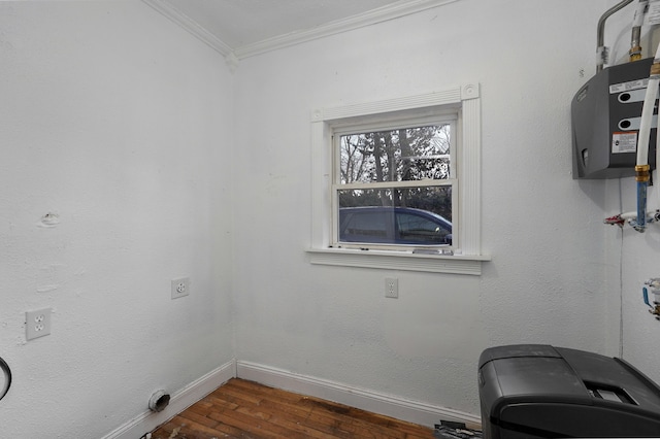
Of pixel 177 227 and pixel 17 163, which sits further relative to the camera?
pixel 177 227

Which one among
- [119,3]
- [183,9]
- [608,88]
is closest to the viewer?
[608,88]

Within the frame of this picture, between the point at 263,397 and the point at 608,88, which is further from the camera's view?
the point at 263,397

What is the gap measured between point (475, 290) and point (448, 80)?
50.3 inches

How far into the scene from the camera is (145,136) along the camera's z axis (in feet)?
5.76

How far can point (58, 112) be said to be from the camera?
4.50 feet

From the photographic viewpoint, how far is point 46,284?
52.5 inches

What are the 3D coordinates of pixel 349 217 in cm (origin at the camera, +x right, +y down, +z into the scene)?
(15, -1, 218)

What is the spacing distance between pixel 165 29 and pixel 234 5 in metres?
0.48

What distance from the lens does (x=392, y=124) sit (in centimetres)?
203

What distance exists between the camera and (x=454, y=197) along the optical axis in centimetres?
186

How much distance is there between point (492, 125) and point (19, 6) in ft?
7.76

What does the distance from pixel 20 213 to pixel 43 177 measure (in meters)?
0.18

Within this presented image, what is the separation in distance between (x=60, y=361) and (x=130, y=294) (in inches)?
15.9

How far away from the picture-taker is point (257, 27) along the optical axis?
2066 mm

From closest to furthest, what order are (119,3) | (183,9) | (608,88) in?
(608,88)
(119,3)
(183,9)

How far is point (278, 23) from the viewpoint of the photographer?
202 cm

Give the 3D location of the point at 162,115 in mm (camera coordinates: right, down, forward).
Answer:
(-1080, -668, 1852)

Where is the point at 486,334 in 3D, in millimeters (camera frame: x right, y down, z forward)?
(912, 671, 1676)

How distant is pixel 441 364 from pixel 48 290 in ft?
6.95

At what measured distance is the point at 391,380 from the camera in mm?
1888

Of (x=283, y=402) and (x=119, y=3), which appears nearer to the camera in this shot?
(x=119, y=3)

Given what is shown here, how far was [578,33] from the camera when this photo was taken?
1502 millimetres
